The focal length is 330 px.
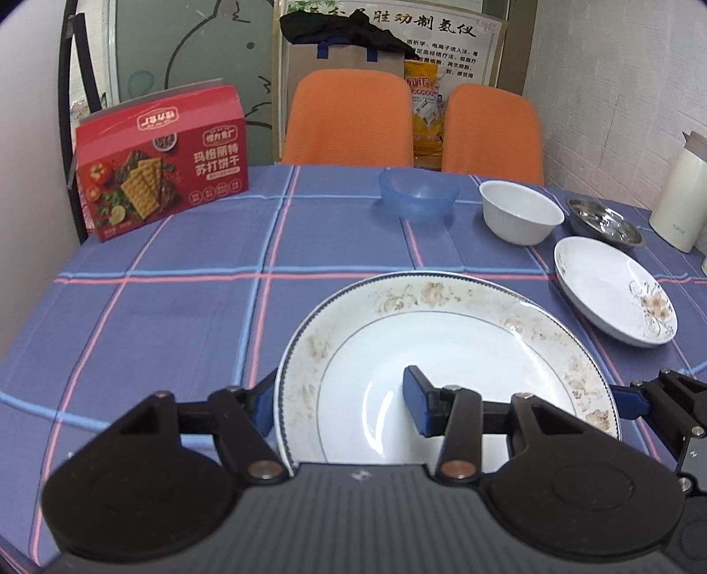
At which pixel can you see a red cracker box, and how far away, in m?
[161,164], 0.325 m

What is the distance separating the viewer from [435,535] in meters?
0.04

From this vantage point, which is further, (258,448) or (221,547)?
(258,448)

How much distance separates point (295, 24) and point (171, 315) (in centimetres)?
114.7

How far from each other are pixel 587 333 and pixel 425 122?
1.14m

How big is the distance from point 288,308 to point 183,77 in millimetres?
1466

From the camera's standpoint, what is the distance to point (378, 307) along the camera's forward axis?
17.2cm

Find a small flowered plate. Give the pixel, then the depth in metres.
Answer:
[614,287], 0.321 metres

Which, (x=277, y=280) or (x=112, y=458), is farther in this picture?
(x=277, y=280)

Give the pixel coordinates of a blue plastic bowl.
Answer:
[419,194]

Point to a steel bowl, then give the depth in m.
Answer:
[603,221], 0.407 m

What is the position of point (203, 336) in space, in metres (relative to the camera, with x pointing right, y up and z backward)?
(-0.126, -0.033, -0.235)

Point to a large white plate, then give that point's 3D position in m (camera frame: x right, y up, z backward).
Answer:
(446, 336), at (0.045, -0.023, -0.175)

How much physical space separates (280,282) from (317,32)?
1.07 m

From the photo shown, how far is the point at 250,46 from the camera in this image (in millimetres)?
1027

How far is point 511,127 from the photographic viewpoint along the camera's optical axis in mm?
884

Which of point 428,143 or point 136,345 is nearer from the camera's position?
point 136,345

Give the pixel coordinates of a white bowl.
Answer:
(522, 217)

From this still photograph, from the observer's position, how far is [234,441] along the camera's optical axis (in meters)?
0.07

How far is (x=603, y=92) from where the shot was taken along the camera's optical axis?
689 mm

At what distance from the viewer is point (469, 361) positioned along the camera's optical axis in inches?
6.62

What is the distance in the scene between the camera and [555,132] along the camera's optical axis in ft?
3.27

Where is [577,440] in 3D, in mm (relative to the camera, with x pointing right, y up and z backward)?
(53, -36, -63)
